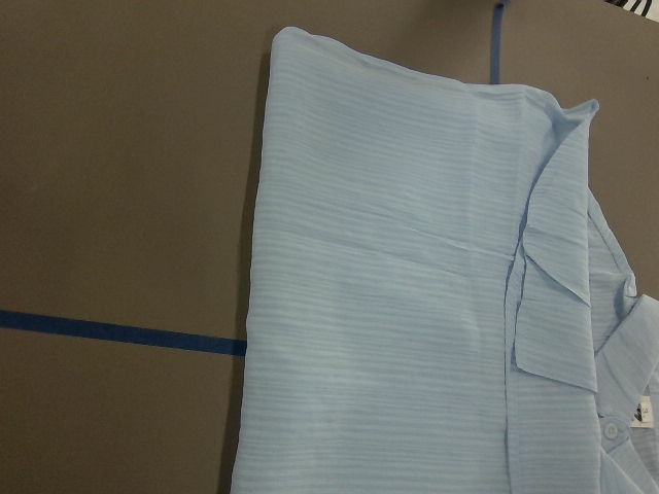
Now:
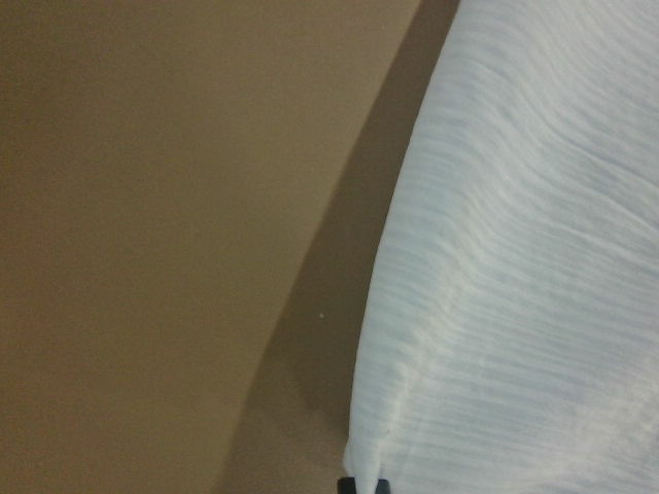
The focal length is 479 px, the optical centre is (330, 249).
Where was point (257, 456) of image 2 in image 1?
out of view
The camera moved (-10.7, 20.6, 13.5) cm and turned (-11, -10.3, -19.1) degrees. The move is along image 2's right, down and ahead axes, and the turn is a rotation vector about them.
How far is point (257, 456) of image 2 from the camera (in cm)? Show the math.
In image 1: out of view, so can't triangulate
Estimated depth ≈ 17.6 cm
